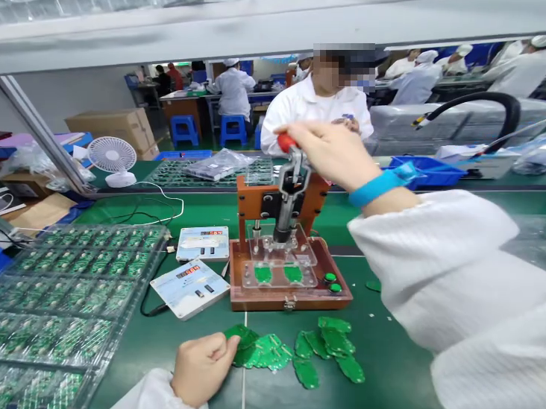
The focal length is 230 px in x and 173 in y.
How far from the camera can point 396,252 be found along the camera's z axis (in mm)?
228

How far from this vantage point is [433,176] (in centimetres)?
90.1

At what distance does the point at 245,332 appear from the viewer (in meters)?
0.358

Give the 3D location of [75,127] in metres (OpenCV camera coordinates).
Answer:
(-1.536, -0.818, 1.652)

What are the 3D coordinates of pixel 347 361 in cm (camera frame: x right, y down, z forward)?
(10.9, 30.9, 34.4)

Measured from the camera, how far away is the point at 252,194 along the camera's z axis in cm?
33.1

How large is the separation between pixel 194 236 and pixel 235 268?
176 millimetres

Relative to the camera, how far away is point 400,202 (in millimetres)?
244

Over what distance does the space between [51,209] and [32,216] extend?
0.205 ft

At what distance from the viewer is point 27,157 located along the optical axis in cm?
68.1

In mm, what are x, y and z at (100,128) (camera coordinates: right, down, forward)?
(-1342, -804, 1682)

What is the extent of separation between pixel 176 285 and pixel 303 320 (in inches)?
9.51

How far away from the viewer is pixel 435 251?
0.683 feet

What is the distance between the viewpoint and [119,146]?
749 millimetres

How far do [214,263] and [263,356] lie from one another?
9.34 inches

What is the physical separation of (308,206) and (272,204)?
0.175ft

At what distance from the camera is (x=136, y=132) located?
6.177 feet
